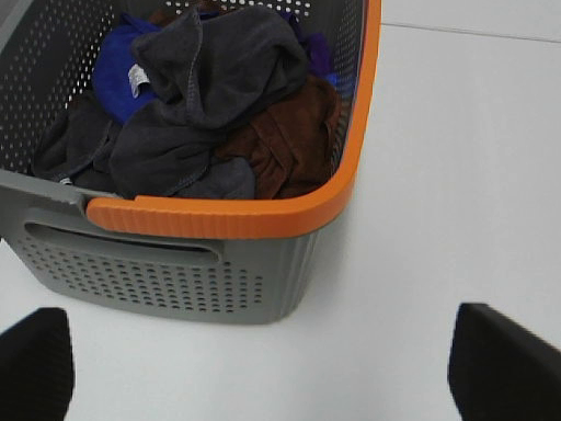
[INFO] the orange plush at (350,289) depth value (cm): Not in the image.
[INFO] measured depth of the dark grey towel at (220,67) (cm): 45.7
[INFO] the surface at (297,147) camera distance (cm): 44.6
